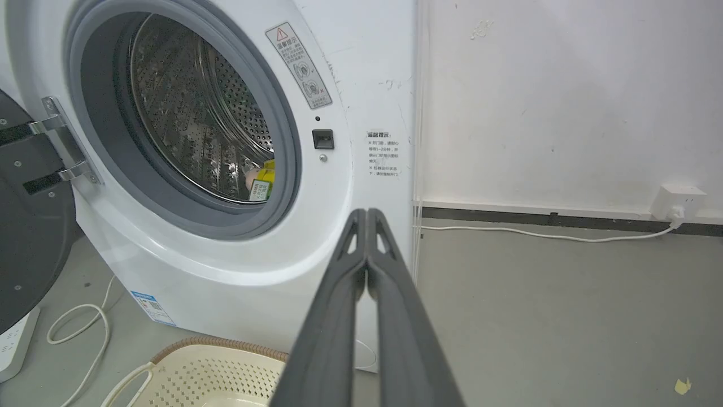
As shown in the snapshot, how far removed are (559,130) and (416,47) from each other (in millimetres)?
667

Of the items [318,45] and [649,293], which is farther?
[649,293]

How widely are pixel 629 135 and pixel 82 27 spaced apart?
105.3 cm

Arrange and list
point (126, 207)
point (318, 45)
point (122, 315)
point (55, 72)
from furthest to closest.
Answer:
1. point (122, 315)
2. point (126, 207)
3. point (55, 72)
4. point (318, 45)

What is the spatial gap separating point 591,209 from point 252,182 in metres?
0.902

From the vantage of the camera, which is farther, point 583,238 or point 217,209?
point 583,238

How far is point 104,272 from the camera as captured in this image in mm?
843

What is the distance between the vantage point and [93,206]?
0.450m

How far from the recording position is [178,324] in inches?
24.36

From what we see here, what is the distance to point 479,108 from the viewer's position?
716mm

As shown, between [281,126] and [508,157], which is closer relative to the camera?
[281,126]

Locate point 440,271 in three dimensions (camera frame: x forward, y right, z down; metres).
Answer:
(0.741, 0.217, 0.190)

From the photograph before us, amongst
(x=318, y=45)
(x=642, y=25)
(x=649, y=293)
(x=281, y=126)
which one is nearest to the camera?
(x=318, y=45)

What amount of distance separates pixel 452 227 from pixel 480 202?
0.115 m

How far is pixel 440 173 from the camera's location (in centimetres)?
83.9

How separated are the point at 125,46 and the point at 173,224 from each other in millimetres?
263

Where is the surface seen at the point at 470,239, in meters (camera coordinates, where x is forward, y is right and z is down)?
(0.824, 0.330, 0.117)

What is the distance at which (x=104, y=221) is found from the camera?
46.0 centimetres

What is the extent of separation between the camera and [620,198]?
0.739 m

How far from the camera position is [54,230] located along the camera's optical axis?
0.398 meters

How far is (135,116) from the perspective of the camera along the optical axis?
43.5cm

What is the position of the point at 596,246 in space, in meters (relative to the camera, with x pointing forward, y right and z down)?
(0.742, 0.652, 0.127)

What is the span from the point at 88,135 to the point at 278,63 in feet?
1.112
